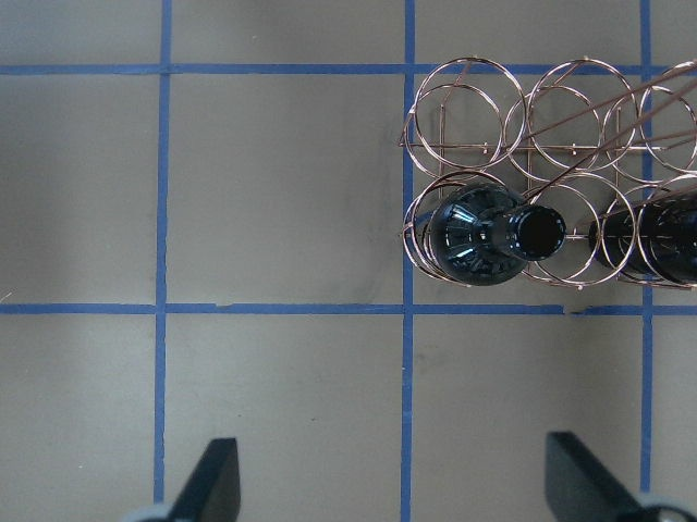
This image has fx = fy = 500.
Along the viewing direction, how far away is the point at (338, 372)? -> Roughly 49.4 cm.
what's the real distance the point at (288, 220) to the point at (313, 278) -> approx 6.3 cm
Quick one: depth of the point at (627, 485)? -> It's about 49.2 cm away.
Give me the depth of the point at (670, 181). -> 46.9 cm from the camera.
i need the depth for the point at (37, 477) -> About 49.4 cm.
